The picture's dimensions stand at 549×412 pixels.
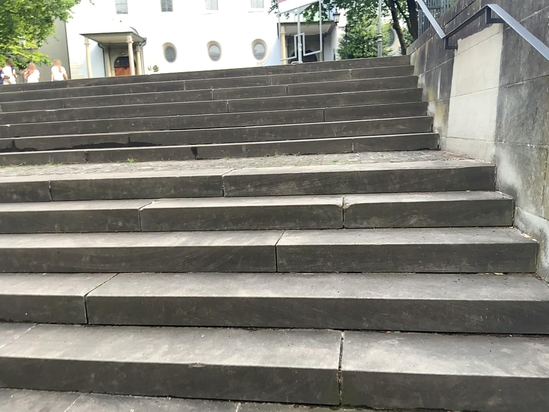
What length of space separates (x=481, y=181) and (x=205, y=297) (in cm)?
167

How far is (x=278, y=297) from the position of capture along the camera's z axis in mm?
2115

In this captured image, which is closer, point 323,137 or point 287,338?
point 287,338

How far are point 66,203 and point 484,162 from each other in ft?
8.72

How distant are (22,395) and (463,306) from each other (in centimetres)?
184

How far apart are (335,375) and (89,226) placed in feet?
6.21

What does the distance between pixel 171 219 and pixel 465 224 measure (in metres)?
1.69

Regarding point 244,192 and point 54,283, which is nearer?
point 54,283

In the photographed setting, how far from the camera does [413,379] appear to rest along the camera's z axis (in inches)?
68.2

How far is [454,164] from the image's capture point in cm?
286

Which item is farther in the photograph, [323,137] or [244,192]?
[323,137]

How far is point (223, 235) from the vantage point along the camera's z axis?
8.99 ft

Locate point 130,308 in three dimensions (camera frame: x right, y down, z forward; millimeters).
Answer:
(-664, 473, 2244)

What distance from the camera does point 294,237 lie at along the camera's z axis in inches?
104

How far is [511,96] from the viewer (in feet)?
8.35

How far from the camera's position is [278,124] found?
4.84 metres

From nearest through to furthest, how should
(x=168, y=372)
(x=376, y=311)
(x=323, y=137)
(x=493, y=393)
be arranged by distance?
(x=493, y=393), (x=168, y=372), (x=376, y=311), (x=323, y=137)

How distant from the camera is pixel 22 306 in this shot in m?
2.37

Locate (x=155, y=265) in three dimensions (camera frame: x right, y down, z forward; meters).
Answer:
(-0.62, 0.31, 2.53)

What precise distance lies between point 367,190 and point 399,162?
0.36 metres

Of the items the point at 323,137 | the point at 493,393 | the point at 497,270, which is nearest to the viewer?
the point at 493,393

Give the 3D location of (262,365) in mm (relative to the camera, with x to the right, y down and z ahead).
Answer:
(-45, 601, 1832)

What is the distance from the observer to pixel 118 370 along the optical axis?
1938 mm
